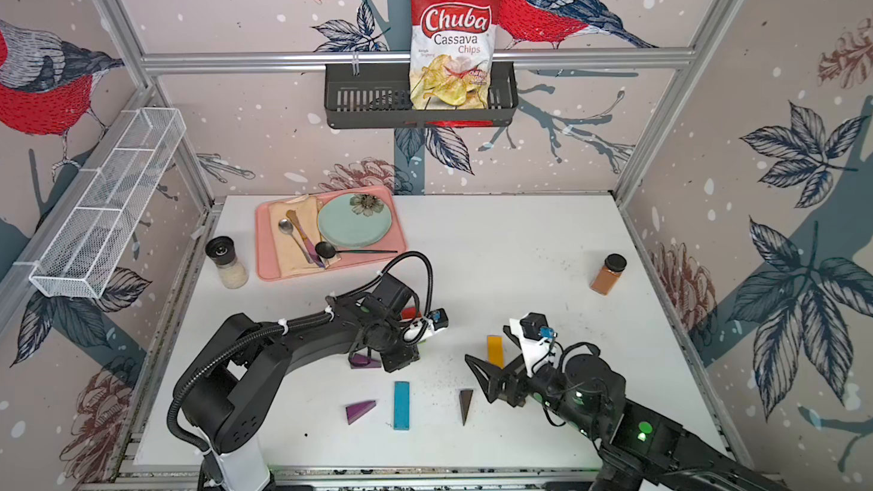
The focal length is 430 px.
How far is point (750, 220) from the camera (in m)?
0.83
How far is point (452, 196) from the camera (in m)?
1.27
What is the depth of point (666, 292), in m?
1.08
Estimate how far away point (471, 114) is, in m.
0.89
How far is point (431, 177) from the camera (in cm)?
122.8
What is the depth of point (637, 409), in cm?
59.5
